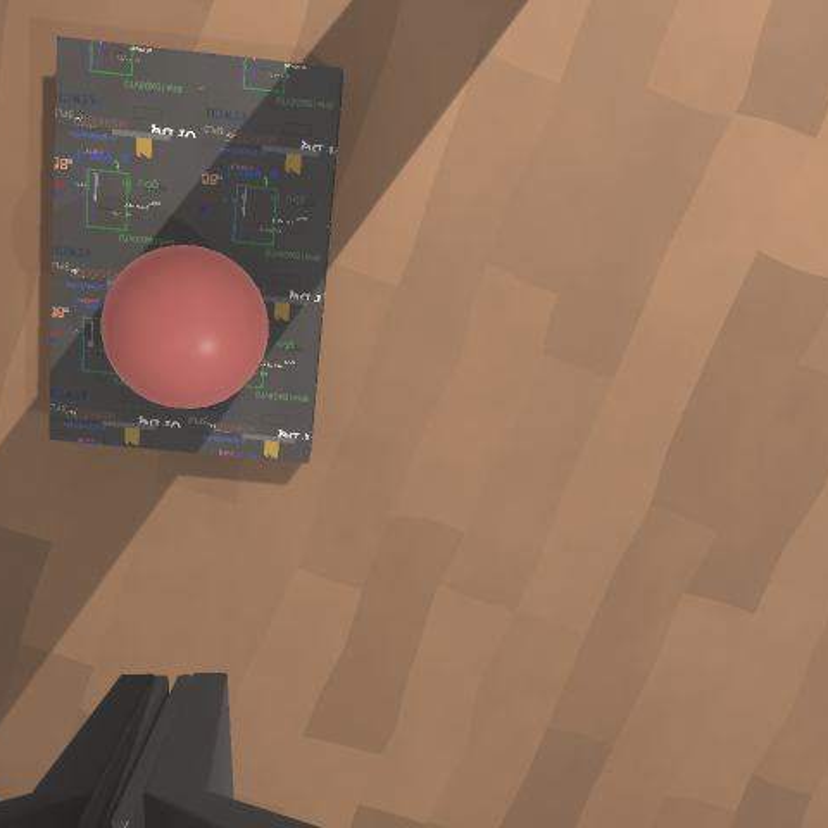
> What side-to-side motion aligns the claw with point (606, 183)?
right by 5.1 inches
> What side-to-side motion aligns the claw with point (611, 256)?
right by 5.3 inches
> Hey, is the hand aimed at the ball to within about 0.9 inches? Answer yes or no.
no
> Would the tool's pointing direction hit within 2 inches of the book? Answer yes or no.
no
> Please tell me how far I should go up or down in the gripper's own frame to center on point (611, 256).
up by 2.2 inches
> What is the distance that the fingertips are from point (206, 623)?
13.3 inches
